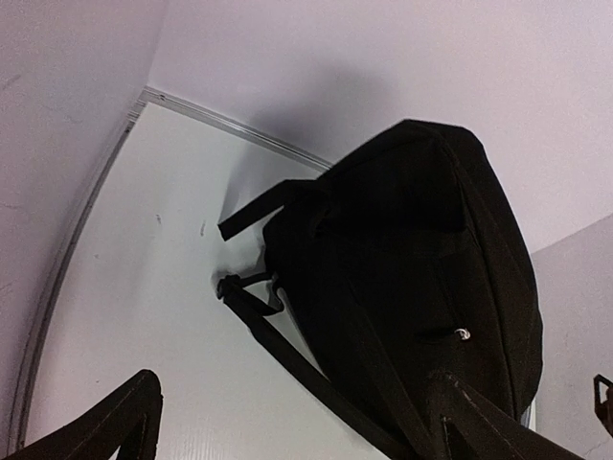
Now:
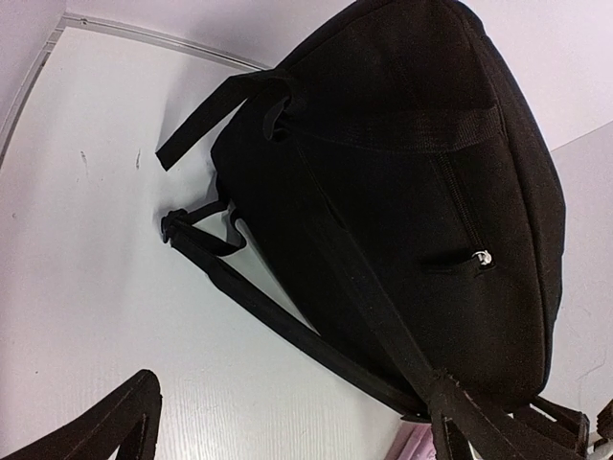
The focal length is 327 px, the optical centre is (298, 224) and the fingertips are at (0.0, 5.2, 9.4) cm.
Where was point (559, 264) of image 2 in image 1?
[533, 343]
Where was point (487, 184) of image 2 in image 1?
[465, 281]
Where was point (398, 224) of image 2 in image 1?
[401, 305]
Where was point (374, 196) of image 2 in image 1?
[385, 284]
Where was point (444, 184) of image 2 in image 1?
[436, 279]
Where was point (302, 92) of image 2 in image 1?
[337, 203]
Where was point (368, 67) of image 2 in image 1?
[387, 189]
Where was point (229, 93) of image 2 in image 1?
[283, 192]
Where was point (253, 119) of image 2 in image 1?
[299, 213]
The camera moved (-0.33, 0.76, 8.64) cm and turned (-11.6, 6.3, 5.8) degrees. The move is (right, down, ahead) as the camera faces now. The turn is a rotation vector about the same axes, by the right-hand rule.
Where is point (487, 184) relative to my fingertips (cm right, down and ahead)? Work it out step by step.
In image 1: (465, 281)
Lens distortion: significant, but it mostly cancels in the depth
Corrected for the turn = (465, 281) rotated by (11.6, -6.3, -5.8) degrees = (422, 199)
Disparity in x = 422 − 487 = -65 px
Pixels from centre = 422 − 298 = 124 px
Depth = (focal length × move right − pixels from centre × move ahead) / disparity = (327 × (-0.33) − 124 × 8.64) / (-65) = (-107.91 − 1071.36) / (-65) = -1179.27 / (-65) = 18.1 cm
Right of the camera ≈ 11.9 cm
Down from the camera ≈ -2.5 cm
From the fingertips = (right, down, depth) − fingertips = (11.9, -2.5, 18.1) − (0.0, 5.2, 9.4) = (11.9, -7.7, 8.7) cm
If I closed now, would that point be between the fingertips? no
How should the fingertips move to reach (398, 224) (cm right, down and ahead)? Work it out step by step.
In image 1: (401, 305)
Lens distortion: too large to triangulate
Depth by eye ≈ 23.0 cm
Right of the camera ≈ 7.3 cm
Down from the camera ≈ 0.0 cm
From the fingertips = (right, down, depth) − fingertips = (7.3, 0.0, 23.0) − (0.0, 5.2, 9.4) = (7.3, -5.2, 13.6) cm
If I closed now, would that point be between the fingertips? no
